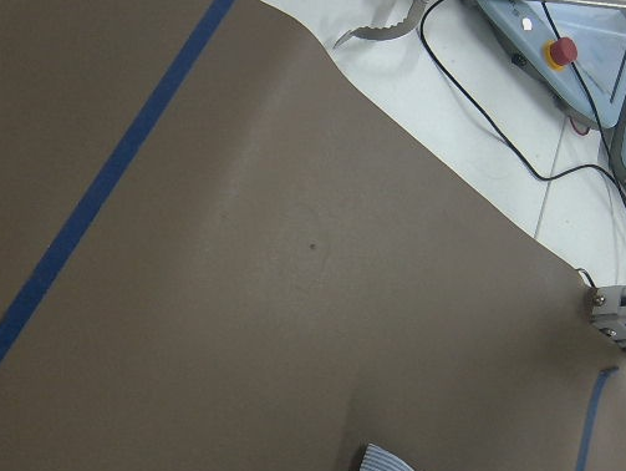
Along the camera's viewing axis, pixel (90, 31) is 12 inches out.
Checking pixel (443, 302) against pixel (20, 171), the farther from the camera turns out to be pixel (443, 302).
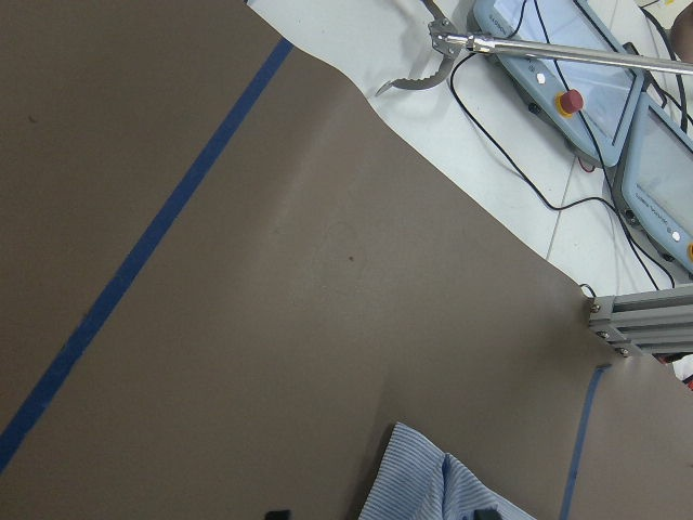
Along the camera's viewing axis, pixel (410, 301) is 15 inches out.
Checking pixel (453, 372) against pixel (97, 172), the farther from the camera turns out to be pixel (453, 372).
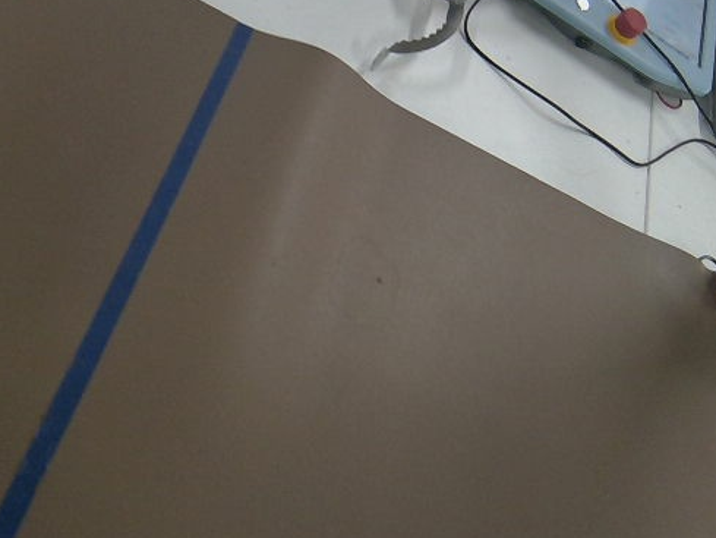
Along the camera's viewing axis, pixel (258, 213) is 13 inches out.
Checking pixel (66, 47) against pixel (504, 241), the farther from the camera turns out to be pixel (504, 241).
